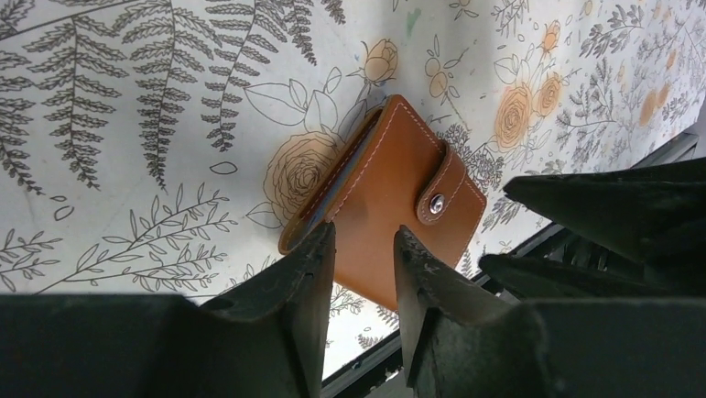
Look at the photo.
Measured against the claw, the wallet lies right.
The camera is separated from the wallet by one hundred sixty-nine millimetres.
